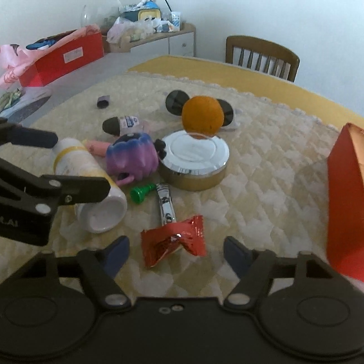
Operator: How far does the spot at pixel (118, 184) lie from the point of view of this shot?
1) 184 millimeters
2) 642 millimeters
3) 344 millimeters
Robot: 1) 184 millimeters
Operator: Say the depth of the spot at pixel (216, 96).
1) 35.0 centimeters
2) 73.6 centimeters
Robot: 1) 35.0 centimeters
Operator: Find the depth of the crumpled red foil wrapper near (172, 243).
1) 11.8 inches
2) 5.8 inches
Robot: 2) 5.8 inches
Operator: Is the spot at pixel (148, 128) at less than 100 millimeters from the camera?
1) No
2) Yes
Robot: 1) No
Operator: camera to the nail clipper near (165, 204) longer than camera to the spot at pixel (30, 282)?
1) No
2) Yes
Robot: 2) Yes
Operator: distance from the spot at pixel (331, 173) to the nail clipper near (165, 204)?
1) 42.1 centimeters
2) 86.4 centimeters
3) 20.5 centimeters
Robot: 3) 20.5 centimeters
